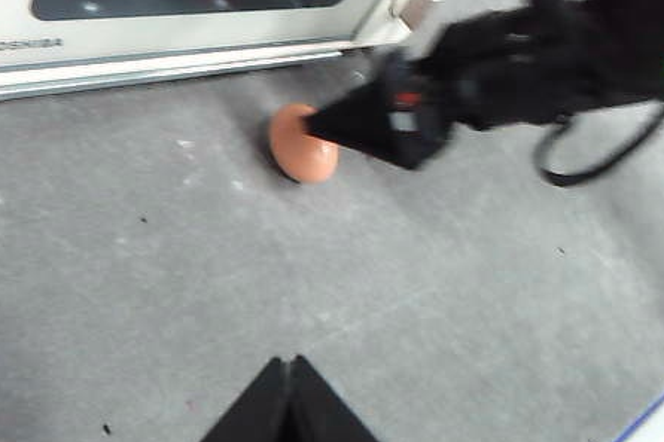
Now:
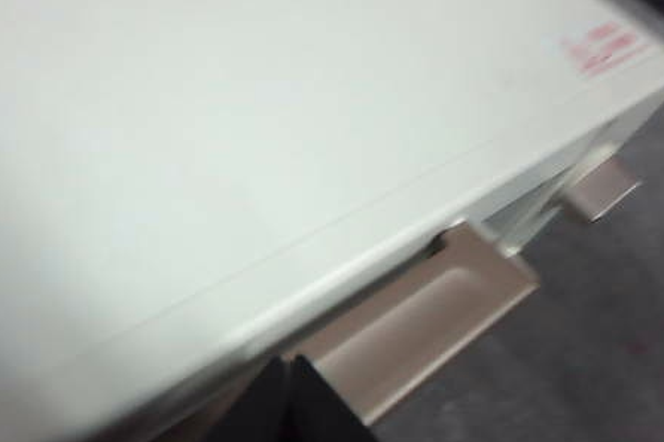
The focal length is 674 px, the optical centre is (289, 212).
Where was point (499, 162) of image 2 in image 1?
out of view
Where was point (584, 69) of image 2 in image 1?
out of view
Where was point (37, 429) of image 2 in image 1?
out of view
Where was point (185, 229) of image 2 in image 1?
out of view
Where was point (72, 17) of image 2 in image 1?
out of view
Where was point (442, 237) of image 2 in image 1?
out of view
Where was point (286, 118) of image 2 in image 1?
out of view
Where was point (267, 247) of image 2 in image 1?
out of view
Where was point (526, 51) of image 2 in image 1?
out of view
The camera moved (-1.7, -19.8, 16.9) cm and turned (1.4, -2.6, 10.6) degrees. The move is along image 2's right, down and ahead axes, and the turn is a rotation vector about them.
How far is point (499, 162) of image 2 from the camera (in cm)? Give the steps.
In image 1: out of view, so can't triangulate
Estimated depth: about 19.3 cm
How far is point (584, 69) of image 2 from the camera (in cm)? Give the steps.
In image 1: out of view, so can't triangulate
Estimated depth: about 24.0 cm
